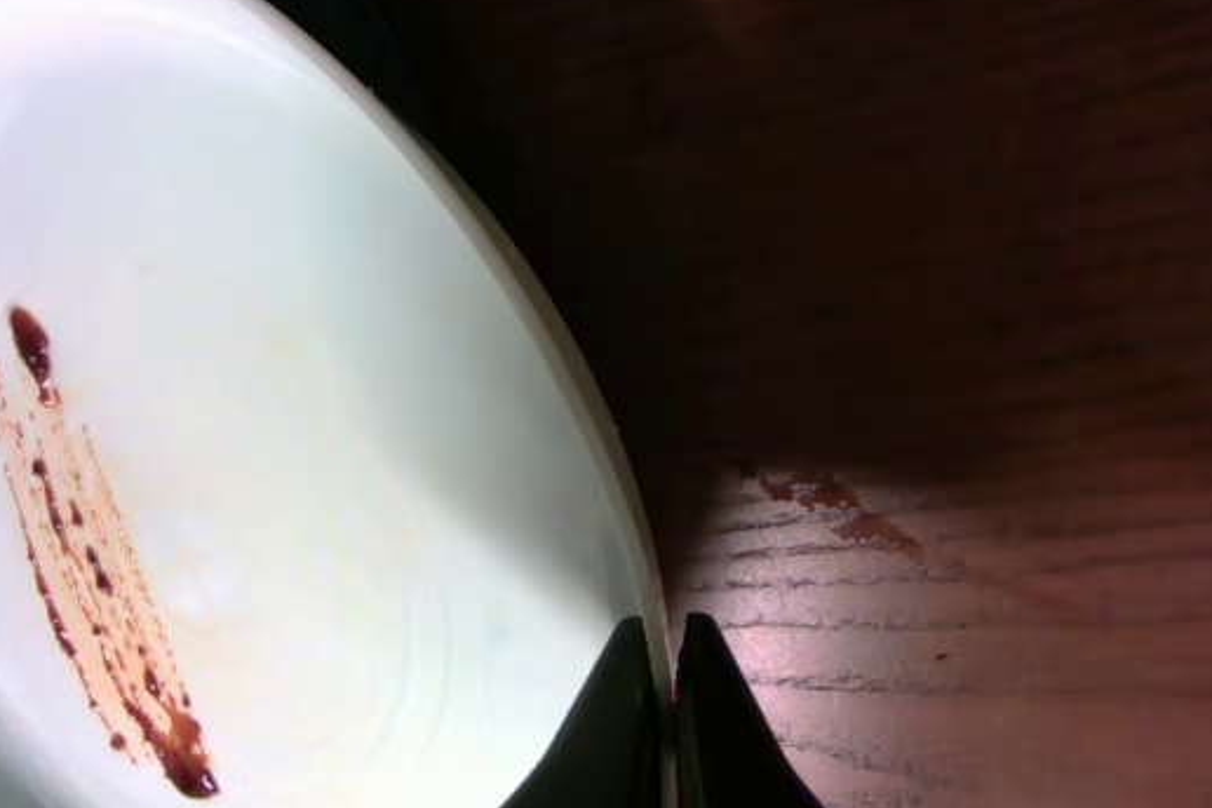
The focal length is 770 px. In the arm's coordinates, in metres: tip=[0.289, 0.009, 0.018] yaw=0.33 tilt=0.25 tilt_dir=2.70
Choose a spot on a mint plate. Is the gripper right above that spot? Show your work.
Mint plate: pixel (266, 407)
Going straight down, the gripper lands at: (683, 599)
Gap right in the image ≈ -0.061 m
Gap up in the image ≈ 0.029 m
Image right, in the arm's axes = (cos(yaw), sin(yaw)) = (cos(0.33), sin(0.33)) = (0.946, 0.324)
Image up, in the arm's axes = (-sin(yaw), cos(yaw)) = (-0.324, 0.946)
Move = gap right × image right + gap up × image up = -0.061 × (0.946, 0.324) + 0.029 × (-0.324, 0.946) = (-0.067, 0.008) m
Target = tip + move = (0.289, 0.009) + (-0.067, 0.008) = (0.222, 0.017) m
Length of the move = √((-0.067)² + 0.008²) = 0.067 m
Lined up (within 0.02 m)? 0.067 ≥ 0.02, so no
